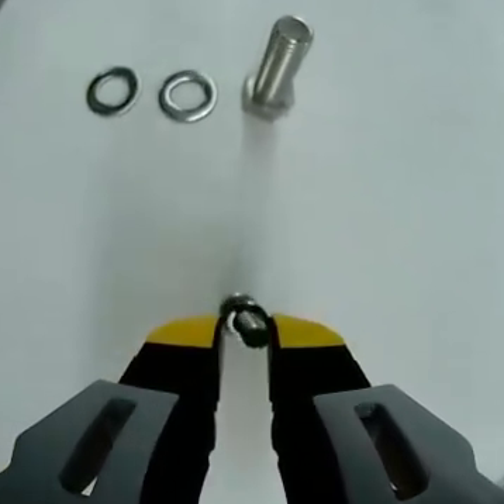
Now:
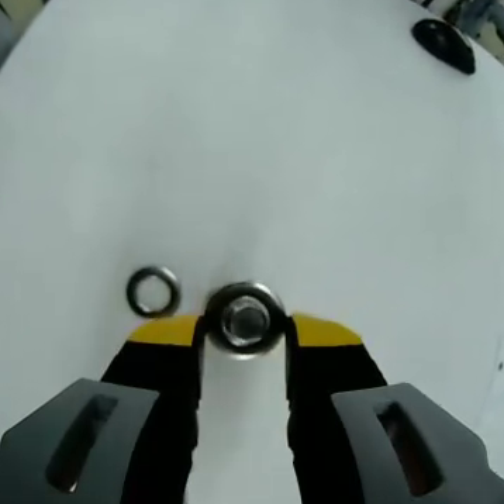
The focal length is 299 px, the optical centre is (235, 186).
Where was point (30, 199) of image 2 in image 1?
[55, 59]
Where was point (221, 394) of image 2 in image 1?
[284, 209]
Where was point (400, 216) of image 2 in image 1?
[405, 43]
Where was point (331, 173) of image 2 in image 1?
[334, 9]
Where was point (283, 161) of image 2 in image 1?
[290, 0]
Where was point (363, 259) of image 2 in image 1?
[384, 71]
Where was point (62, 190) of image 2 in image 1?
[89, 43]
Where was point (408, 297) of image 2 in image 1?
[437, 111]
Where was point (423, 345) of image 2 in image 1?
[467, 162]
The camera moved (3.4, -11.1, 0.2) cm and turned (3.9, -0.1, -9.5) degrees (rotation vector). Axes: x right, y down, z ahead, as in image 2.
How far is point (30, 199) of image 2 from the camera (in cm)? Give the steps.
In image 1: (55, 59)
Lens distortion: too large to triangulate
Depth by eye ≈ 18.0 cm
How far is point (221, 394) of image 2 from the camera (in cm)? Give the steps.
In image 1: (284, 209)
Lens distortion: too large to triangulate
Depth by eye ≈ 16.4 cm
